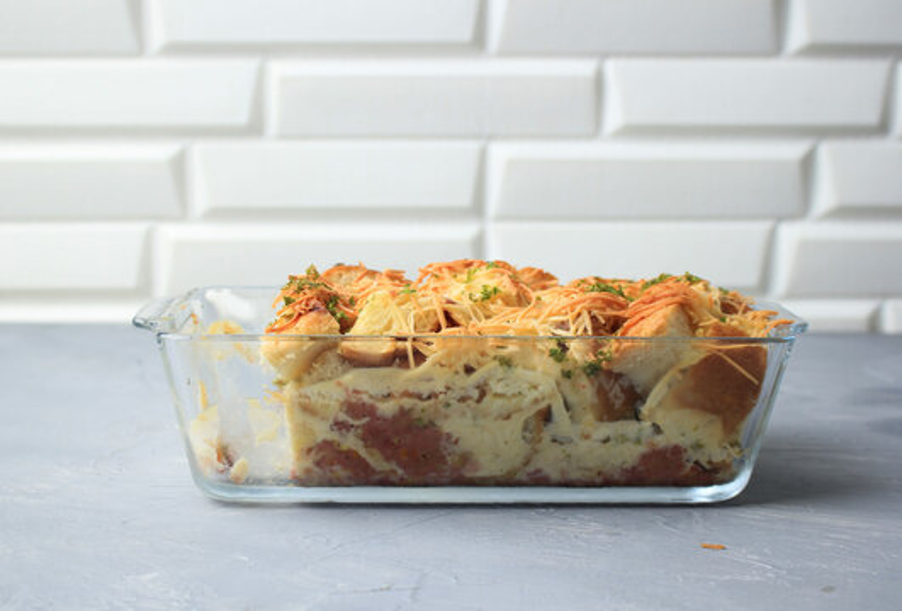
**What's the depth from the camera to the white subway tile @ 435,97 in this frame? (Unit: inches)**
roughly 43.1 in

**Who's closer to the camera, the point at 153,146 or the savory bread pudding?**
the savory bread pudding

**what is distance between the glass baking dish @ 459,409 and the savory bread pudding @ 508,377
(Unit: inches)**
roughly 0.9 in

